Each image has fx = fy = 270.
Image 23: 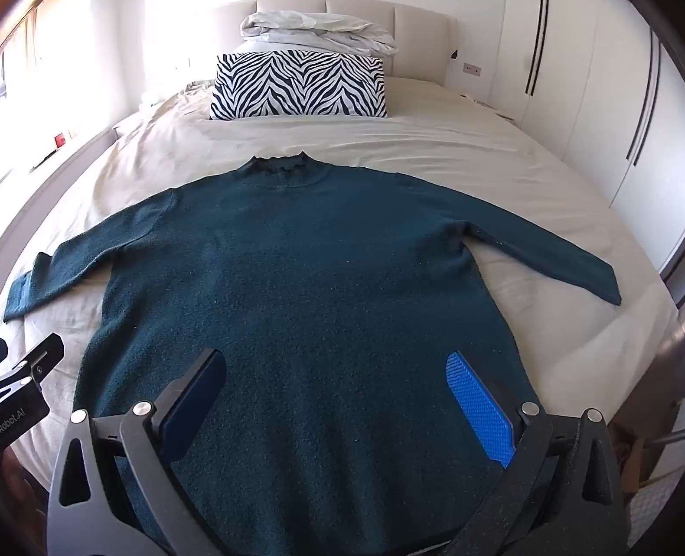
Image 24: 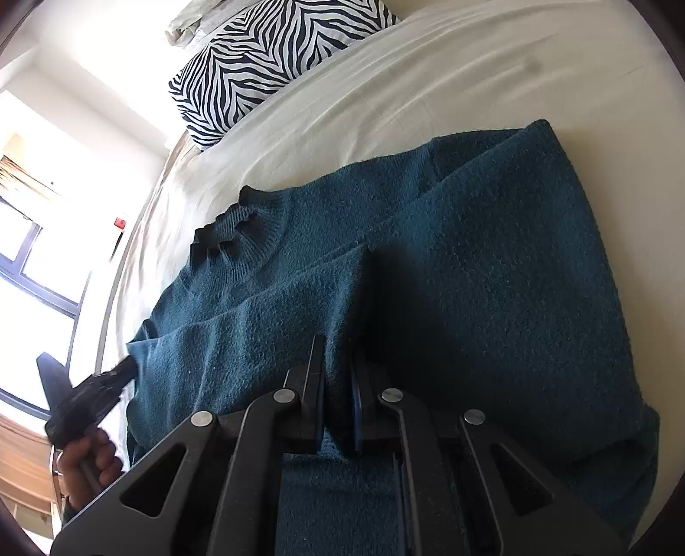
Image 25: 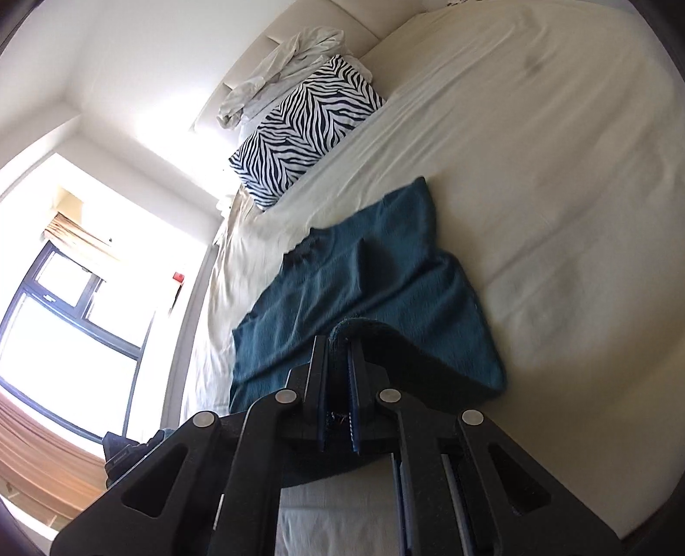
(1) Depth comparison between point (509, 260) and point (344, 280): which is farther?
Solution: Point (344, 280).
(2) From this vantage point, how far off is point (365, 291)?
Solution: 368 millimeters.
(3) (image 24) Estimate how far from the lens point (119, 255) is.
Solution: 1414 millimeters.
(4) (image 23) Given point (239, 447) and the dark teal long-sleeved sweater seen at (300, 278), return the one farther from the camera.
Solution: The dark teal long-sleeved sweater seen at (300, 278).
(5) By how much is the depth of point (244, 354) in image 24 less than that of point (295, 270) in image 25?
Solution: 397 millimeters.
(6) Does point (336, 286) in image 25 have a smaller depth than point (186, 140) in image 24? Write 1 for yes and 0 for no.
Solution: 1
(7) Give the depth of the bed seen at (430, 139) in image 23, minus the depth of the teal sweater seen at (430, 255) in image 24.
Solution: 567 millimeters.
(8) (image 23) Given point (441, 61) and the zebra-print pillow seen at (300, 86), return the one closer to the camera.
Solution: The zebra-print pillow seen at (300, 86).
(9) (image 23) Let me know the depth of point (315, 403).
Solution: 259 millimeters.
